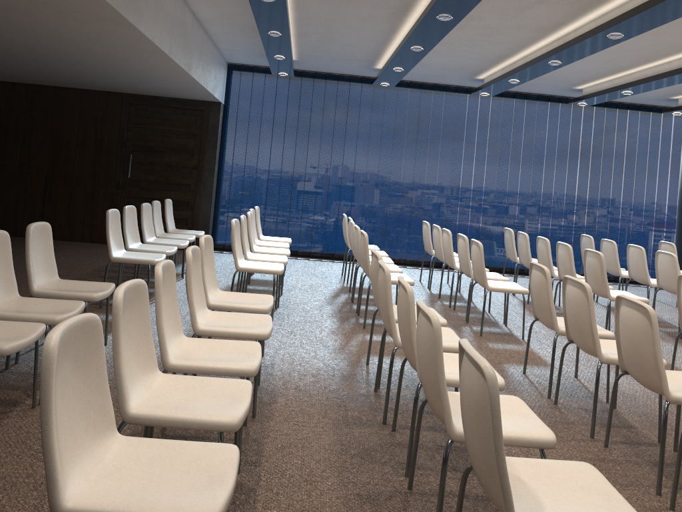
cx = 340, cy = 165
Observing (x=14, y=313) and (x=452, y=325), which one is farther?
(x=452, y=325)

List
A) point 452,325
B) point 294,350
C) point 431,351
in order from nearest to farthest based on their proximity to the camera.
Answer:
point 431,351 < point 294,350 < point 452,325

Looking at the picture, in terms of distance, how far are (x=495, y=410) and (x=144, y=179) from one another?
8.65m

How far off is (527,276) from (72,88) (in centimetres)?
818

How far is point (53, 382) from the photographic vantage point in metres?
1.56

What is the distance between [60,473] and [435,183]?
8819mm

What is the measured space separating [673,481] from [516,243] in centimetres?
720

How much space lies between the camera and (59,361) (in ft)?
5.51

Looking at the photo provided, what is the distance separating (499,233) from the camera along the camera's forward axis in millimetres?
10061

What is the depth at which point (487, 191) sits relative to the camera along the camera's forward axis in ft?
33.0

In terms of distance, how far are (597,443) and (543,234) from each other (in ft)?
23.1

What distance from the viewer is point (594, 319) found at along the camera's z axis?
350 cm

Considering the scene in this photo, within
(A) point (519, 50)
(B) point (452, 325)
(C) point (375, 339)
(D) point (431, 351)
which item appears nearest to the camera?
(D) point (431, 351)

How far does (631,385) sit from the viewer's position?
4.50 m

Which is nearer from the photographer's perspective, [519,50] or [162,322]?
[162,322]

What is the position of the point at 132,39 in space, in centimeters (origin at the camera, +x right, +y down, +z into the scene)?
(-186, -113, 519)

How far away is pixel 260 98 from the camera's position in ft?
32.3

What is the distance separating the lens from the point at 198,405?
2.30 metres

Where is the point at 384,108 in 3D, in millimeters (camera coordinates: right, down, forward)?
(743, -977, 9940)

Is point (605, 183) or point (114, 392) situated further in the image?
point (605, 183)

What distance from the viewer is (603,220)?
400 inches

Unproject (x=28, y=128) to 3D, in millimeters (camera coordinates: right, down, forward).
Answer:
(-4997, -599, 9348)

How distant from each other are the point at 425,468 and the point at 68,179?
26.8 feet
